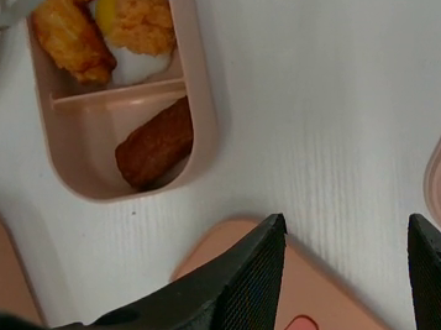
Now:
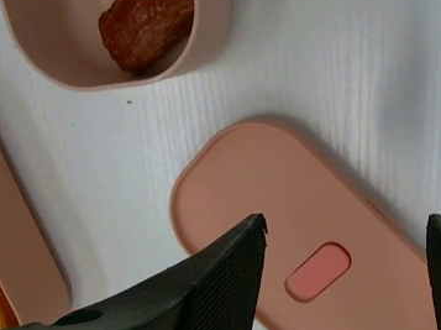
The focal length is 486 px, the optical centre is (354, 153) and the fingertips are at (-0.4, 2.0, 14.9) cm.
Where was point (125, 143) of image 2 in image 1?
[128, 247]
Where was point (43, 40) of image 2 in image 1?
[72, 167]
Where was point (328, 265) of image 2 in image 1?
out of view
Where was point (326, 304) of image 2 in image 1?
out of view
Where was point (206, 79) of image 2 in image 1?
[197, 190]
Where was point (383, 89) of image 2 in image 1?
[334, 189]
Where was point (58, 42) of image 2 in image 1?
[82, 169]
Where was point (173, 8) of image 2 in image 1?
[175, 137]
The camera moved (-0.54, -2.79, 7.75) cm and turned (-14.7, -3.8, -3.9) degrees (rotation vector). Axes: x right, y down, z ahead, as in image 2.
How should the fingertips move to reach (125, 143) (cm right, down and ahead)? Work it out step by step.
In image 1: (128, 247)
Lens distortion: small
With the camera's turn undone = (128, 247) rotated by (14.7, 3.8, 3.9) degrees = (167, 106)
Shift in x = 167 - 125 = 42 px
Pixels from centre = 167 - 354 = -187 px
Depth = (focal length * move right - pixels from centre * move ahead) / shift = (486 * (-0.54) - (-187) * 7.75) / 42 = (-262.44 - (-1449.25)) / 42 = 1186.81 / 42 = 28.3 cm
Right of the camera ~ -13.5 cm
Down from the camera ~ -0.6 cm
Offset = (right, down, depth) - fingertips = (-13.5, -0.6, 28.3) - (-0.4, 2.0, 14.9) = (-13.1, -2.6, 13.4) cm
Between the fingers? no
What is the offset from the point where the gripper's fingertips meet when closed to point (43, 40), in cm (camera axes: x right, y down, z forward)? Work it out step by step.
In image 1: (72, 167)
Lens distortion: small
With the camera's turn undone = (72, 167) rotated by (14.7, 3.8, 3.9) degrees = (110, 24)
Shift in x = 110 - 43 = 67 px
Pixels from centre = 110 - 354 = -244 px
Depth = (focal length * move right - pixels from centre * move ahead) / shift = (486 * (-0.54) - (-244) * 7.75) / 67 = (-262.44 - (-1891)) / 67 = 1628.56 / 67 = 24.3 cm
Right of the camera ~ -15.8 cm
Down from the camera ~ -5.8 cm
Offset = (right, down, depth) - fingertips = (-15.8, -5.8, 24.3) - (-0.4, 2.0, 14.9) = (-15.4, -7.8, 9.4) cm
Between the fingers? no
